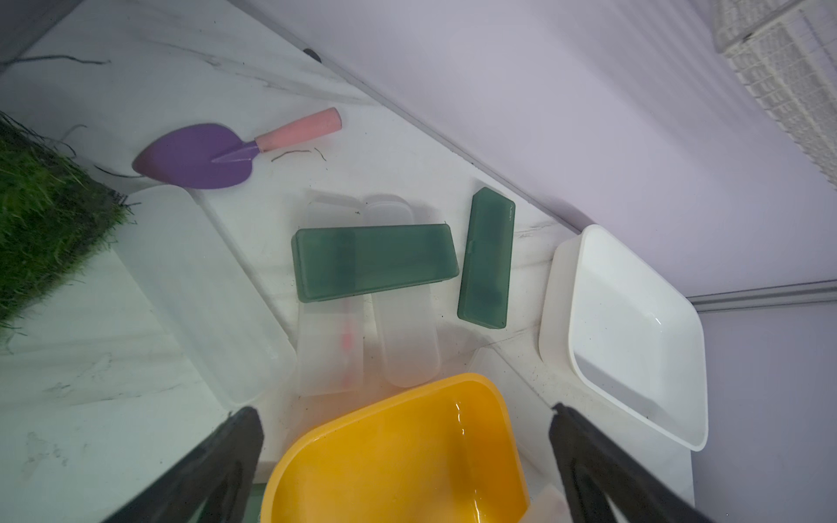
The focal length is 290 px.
<question>Along the direction of approach, how far does the yellow tray located at (416,458) lie ahead of the tips (inches)?</question>
<answer>5.4 inches</answer>
<question>Can you see if the purple trowel located at (199,157) is left of the fingertips? True or false?</question>
<answer>true</answer>
<question>With 8 inches more along my pointing direction, would I still be short of the purple trowel located at (199,157)? True or false?</question>
<answer>true</answer>
<question>how much to nudge the hand left or right for the yellow tray located at (416,458)
[inches]</question>
<answer>0.2 inches right</answer>
<question>Identify whether the end effector should move up or down in the wrist image to point at the yellow tray located at (416,458).</question>
<answer>down</answer>
